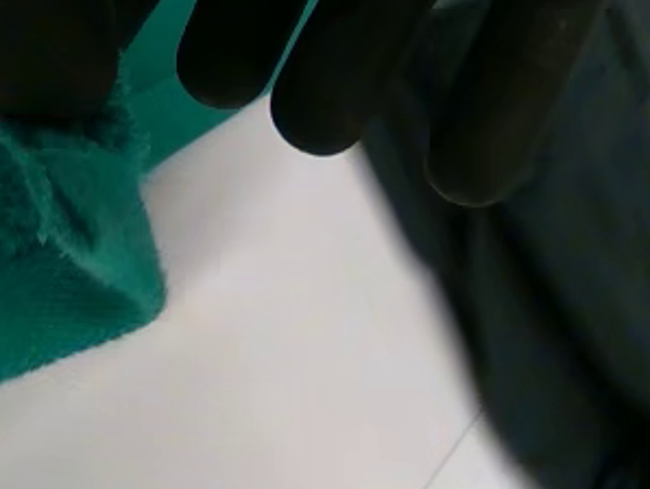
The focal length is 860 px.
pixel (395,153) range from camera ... 11.7 in.
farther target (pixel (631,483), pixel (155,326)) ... Pixel (631,483).
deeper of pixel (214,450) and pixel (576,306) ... Pixel (576,306).
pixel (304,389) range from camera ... 10.1 in.
